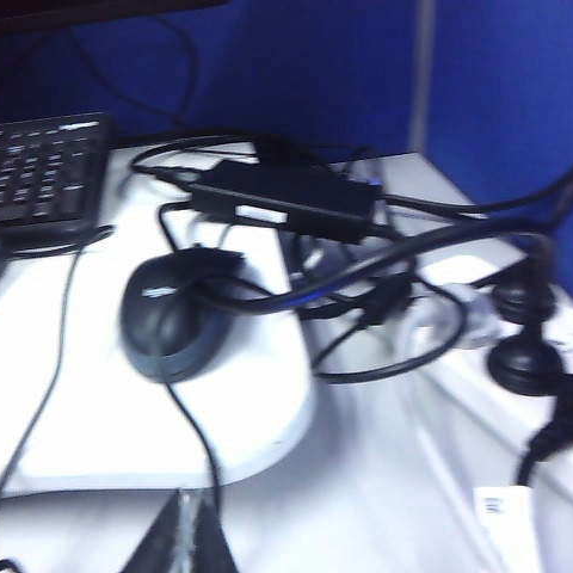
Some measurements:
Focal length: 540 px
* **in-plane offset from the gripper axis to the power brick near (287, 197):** 3.6 centimeters right / 6.3 centimeters down
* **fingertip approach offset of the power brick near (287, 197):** 29.0 centimeters
